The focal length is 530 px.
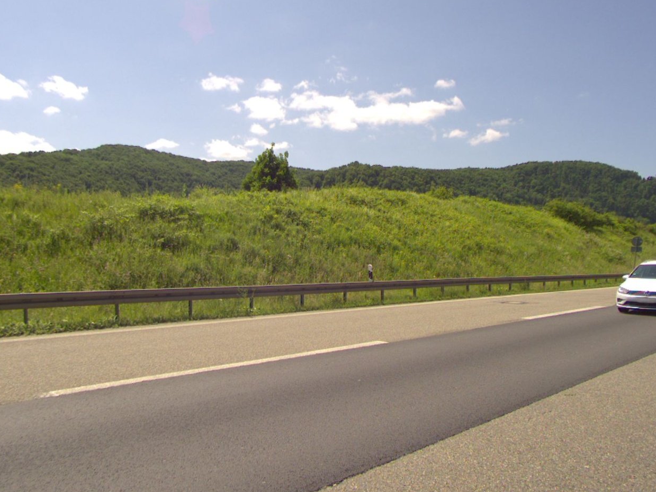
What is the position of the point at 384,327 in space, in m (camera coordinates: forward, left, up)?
(11.86, -1.23, -1.73)

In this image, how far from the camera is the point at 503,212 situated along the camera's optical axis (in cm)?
4766

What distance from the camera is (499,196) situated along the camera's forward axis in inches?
2054

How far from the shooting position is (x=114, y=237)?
54.3 feet

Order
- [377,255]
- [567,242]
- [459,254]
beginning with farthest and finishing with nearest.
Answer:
1. [567,242]
2. [459,254]
3. [377,255]

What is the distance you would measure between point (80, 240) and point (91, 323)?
18.6 ft

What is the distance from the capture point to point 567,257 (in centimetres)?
4272

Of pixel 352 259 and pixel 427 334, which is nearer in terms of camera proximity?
pixel 427 334

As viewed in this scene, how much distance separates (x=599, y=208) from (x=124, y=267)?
222ft

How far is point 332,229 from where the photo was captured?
81.4 feet

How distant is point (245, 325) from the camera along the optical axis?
37.8 ft

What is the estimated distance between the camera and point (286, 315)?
540 inches

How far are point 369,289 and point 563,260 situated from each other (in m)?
26.9

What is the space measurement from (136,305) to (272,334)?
480 cm

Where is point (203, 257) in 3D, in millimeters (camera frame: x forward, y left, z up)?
(17776, 4320, -392)

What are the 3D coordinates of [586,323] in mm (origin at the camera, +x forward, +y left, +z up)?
(12979, -5978, -1737)

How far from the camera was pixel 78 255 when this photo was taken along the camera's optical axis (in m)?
15.0

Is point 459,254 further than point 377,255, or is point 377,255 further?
point 459,254

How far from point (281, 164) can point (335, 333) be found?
1315 inches

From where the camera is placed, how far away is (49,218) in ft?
52.2

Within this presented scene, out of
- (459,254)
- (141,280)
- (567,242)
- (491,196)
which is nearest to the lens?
(141,280)

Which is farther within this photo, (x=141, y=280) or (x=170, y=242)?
(x=170, y=242)

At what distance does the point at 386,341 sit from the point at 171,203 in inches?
508
